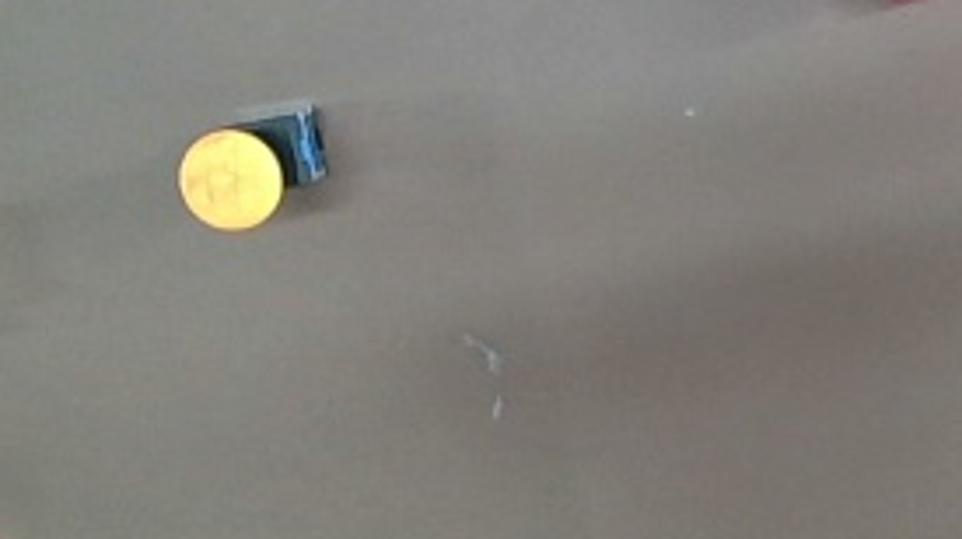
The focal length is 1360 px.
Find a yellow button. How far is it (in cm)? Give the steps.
Location: (232, 176)
Edges: (180, 180), (281, 180)
Span in the image = 281 − 180 = 101 px
Actual span ≈ 3.8 cm
Depth = focal length × actual span / span in the image = 1360 × 3.8 / 101 = 51.2 cm
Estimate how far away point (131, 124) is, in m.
0.59
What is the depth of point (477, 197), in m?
0.59
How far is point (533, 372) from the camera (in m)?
0.60
